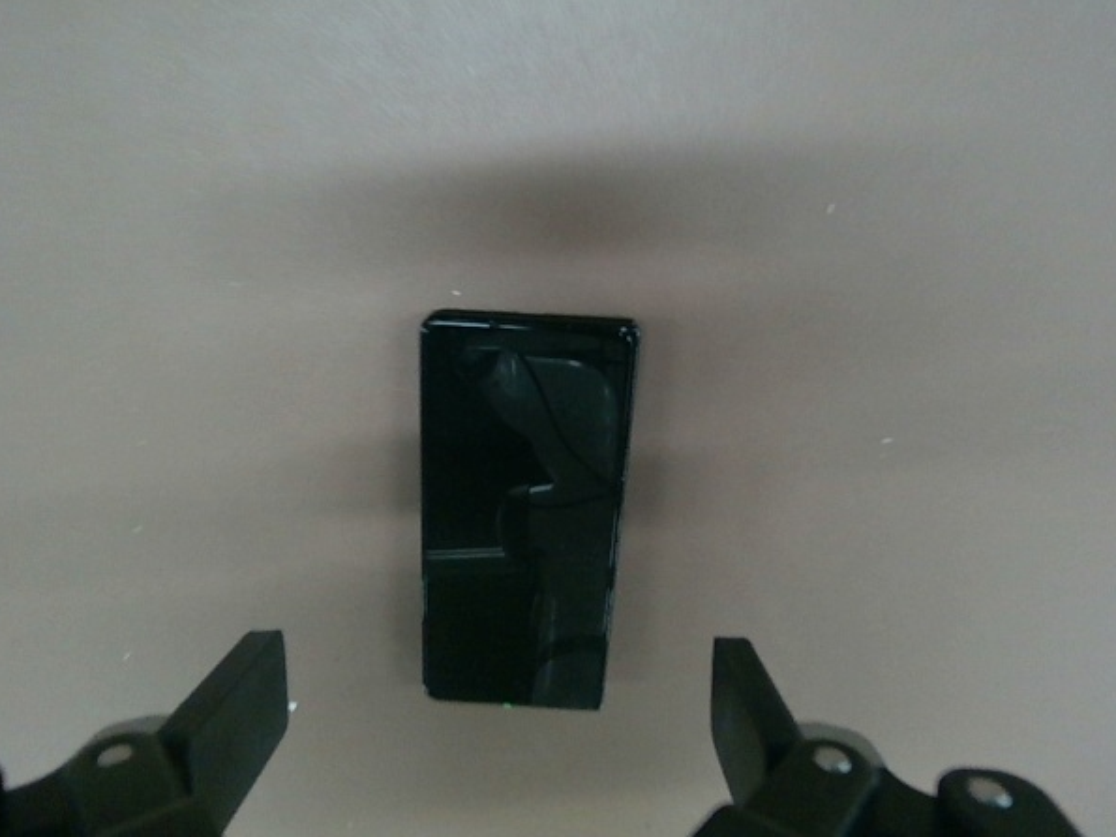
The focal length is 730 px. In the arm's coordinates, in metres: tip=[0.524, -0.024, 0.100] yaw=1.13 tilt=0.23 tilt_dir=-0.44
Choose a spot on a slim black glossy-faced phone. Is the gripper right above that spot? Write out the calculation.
Slim black glossy-faced phone: pixel (526, 395)
Going straight down, the gripper lands at: (519, 475)
Error right in the image ≈ 0.004 m
Error up in the image ≈ 0.029 m
Image right, in the arm's axes = (cos(yaw), sin(yaw)) = (cos(1.13), sin(1.13)) = (0.427, 0.904)
Image up, in the arm's axes = (-sin(yaw), cos(yaw)) = (-0.904, 0.427)
Move = error right × image right + error up × image up = 0.004 × (0.427, 0.904) + 0.029 × (-0.904, 0.427) = (-0.025, 0.016) m
Goal = tip + move = (0.524, -0.024) + (-0.025, 0.016) = (0.499, -0.008) m
Length of the move = √((-0.025)² + 0.016²) = 0.030 m
Lined up (within 0.02 m)? 0.030 ≥ 0.02, so no
